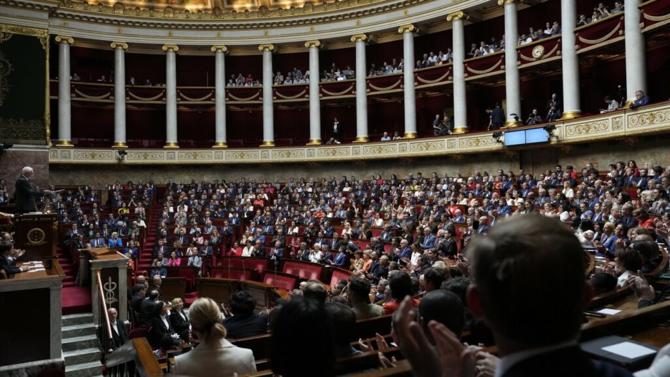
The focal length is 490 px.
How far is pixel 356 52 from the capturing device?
80.2 feet

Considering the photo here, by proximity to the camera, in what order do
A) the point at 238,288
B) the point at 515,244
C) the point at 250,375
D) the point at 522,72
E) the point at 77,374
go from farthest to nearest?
the point at 522,72 → the point at 238,288 → the point at 77,374 → the point at 250,375 → the point at 515,244

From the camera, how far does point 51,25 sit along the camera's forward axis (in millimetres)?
23328

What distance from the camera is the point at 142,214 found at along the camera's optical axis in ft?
60.5

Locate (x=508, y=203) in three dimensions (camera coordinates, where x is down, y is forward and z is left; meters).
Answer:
(0.40, 12.76, -4.54)

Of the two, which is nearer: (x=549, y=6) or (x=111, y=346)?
(x=111, y=346)

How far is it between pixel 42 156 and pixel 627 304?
16586 millimetres

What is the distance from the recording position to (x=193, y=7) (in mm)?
25656

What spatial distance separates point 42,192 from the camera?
14055mm

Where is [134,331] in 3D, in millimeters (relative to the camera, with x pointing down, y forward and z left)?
(1978, 6754, 2775)

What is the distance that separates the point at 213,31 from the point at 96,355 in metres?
20.7

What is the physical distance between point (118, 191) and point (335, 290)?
54.0ft

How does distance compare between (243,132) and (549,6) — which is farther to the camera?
(243,132)

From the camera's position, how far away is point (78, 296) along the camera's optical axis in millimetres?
10609

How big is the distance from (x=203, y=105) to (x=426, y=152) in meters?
12.8

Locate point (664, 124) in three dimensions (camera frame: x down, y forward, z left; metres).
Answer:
(-1.75, 13.42, -9.06)

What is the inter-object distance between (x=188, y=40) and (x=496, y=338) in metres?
27.2

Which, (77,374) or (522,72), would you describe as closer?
(77,374)

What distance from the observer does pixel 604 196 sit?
34.4ft

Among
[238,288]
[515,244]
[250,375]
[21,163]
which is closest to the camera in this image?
[515,244]

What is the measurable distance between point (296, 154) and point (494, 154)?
968 cm

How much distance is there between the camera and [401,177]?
22.9m

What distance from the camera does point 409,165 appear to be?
22672 mm
